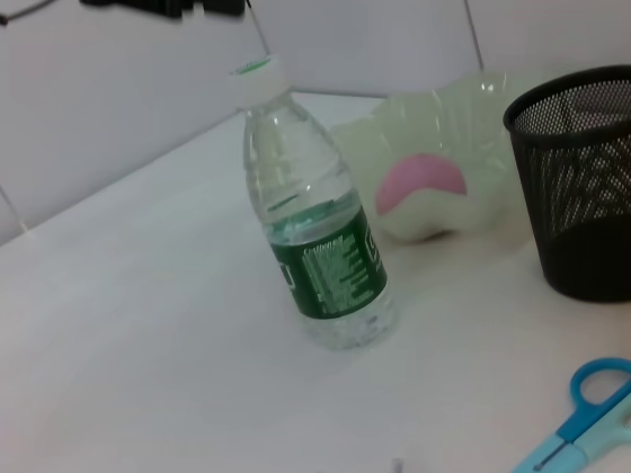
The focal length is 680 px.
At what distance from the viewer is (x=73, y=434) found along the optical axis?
44.7cm

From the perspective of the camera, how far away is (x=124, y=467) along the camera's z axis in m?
0.400

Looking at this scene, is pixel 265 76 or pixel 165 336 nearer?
pixel 265 76

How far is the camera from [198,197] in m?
0.742

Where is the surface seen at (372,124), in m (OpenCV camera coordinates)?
(0.051, -0.100, 0.608)

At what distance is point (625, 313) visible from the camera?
1.199 ft

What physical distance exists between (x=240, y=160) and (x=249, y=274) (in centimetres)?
28.2

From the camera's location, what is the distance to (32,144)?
84.9cm

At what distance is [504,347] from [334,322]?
9.6cm

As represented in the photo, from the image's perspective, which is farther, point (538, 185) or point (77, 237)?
point (77, 237)

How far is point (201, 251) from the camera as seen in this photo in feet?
2.036

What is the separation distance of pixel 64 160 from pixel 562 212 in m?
0.690

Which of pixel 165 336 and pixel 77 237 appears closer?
pixel 165 336

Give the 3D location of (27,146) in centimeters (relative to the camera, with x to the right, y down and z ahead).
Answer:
(-35.8, -11.1, 84.7)

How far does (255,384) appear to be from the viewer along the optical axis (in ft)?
1.392

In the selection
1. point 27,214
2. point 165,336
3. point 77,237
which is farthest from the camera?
point 27,214

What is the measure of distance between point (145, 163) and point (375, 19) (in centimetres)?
37.7

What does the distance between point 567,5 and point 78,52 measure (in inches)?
22.95

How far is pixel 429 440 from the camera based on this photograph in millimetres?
337

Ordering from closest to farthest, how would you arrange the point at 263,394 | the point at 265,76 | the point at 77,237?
the point at 265,76, the point at 263,394, the point at 77,237

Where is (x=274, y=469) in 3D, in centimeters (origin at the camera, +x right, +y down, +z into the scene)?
(-2.1, 12.0, 35.7)

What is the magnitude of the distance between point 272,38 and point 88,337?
550 millimetres

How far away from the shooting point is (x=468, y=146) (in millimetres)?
592
